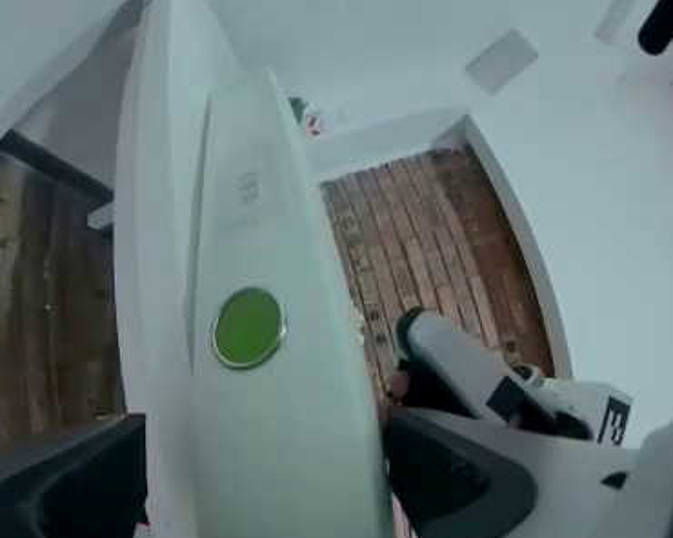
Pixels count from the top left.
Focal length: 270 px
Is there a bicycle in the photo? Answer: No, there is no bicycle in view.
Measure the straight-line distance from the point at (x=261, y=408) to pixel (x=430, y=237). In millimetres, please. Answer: 925 mm
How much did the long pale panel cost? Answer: Can't tell from the photo.
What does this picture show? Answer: A close view of a long, pale panel with a green disc on it, with dark gripper parts at the lower edges, white surfaces around it, and a brick-patterned area behind.
